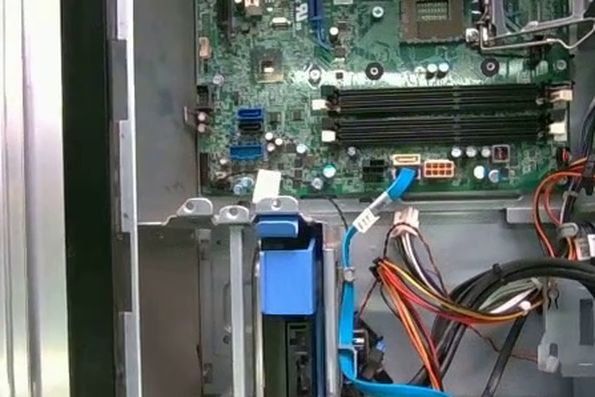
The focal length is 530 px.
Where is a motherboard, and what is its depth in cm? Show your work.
Position in the image: (372, 47)
Edge pixels: (197, 55), (570, 55)
Apparent size = 570 - 197 = 373 px
Actual size ≈ 24.5 cm
Depth = focal length × actual size / apparent size = 530 × 24.5 / 373 = 34.8 cm
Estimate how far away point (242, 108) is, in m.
0.353
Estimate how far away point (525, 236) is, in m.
0.352
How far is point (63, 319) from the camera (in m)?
0.392
